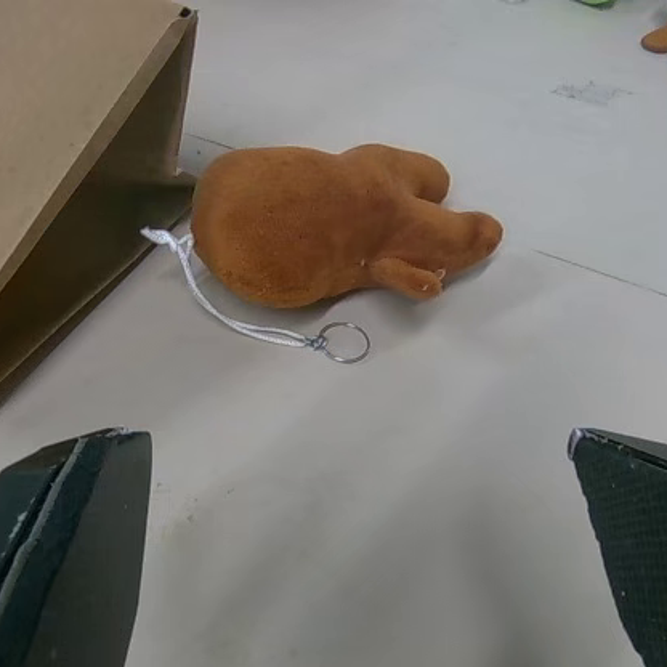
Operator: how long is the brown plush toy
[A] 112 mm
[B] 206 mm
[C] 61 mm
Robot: [A] 112 mm
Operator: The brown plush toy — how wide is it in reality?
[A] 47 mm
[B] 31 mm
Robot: [A] 47 mm
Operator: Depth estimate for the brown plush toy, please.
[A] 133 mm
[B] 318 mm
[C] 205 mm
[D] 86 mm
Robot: [C] 205 mm
